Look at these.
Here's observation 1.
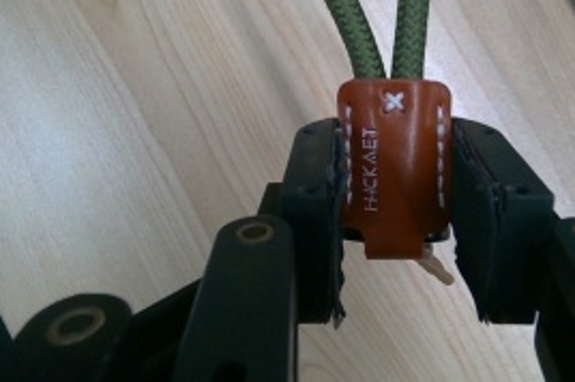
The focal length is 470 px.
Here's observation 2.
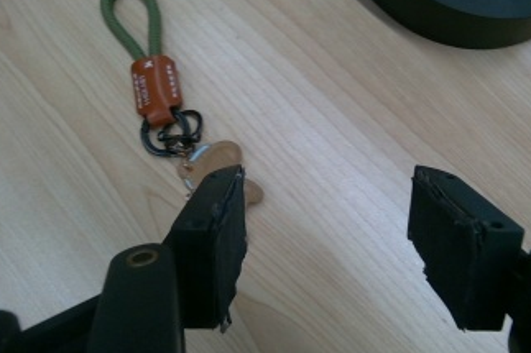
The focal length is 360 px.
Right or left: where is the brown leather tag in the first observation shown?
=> right
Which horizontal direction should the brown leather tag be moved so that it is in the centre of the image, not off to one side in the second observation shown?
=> right
